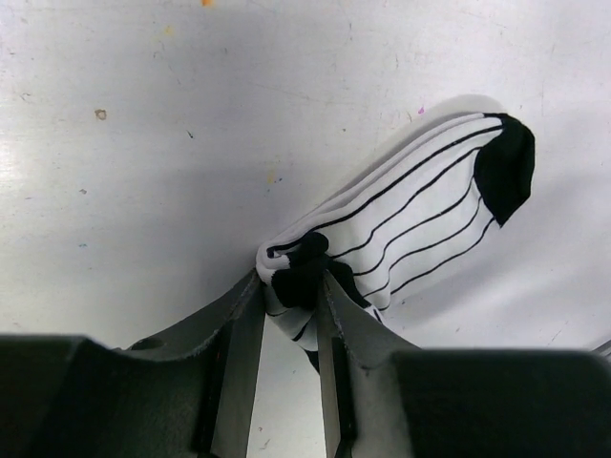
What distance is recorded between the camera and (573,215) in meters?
0.28

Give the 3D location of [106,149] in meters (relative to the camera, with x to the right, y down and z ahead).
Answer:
(-0.057, -0.024, 0.107)

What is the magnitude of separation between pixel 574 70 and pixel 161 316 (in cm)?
24.5

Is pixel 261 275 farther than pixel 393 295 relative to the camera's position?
No

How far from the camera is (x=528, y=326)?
320 mm

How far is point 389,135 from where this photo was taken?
0.16 metres

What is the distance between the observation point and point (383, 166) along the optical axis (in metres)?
0.16

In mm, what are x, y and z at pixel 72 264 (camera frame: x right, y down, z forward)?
(-72, 10, 115)

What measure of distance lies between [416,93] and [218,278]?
11.1 centimetres

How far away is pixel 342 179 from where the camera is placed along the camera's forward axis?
154 mm

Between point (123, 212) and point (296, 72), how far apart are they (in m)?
0.07

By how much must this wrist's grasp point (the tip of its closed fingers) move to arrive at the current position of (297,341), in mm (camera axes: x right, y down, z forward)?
(3, 30, 13)

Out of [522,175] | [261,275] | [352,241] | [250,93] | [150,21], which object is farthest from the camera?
[522,175]

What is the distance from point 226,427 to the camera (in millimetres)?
83

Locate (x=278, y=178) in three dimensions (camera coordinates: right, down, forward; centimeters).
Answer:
(-1.0, -2.0, 13.9)

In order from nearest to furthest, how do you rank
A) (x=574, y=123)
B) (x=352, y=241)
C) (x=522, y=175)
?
(x=352, y=241)
(x=522, y=175)
(x=574, y=123)

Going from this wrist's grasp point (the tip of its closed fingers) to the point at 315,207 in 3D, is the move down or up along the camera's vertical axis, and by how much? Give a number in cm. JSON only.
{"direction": "up", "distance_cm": 2.7}

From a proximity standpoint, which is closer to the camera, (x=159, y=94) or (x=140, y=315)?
(x=159, y=94)

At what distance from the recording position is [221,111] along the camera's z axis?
119 millimetres

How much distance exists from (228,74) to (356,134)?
56 millimetres

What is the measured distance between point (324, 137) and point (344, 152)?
0.01m

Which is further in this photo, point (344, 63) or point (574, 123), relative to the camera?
point (574, 123)

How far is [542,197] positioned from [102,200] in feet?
0.84

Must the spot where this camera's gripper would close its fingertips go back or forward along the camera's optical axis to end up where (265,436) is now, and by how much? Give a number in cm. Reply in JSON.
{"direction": "forward", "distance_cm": 4.9}

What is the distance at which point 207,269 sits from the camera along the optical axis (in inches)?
5.49

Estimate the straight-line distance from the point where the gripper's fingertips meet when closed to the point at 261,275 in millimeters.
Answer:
13

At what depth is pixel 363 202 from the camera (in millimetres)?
162
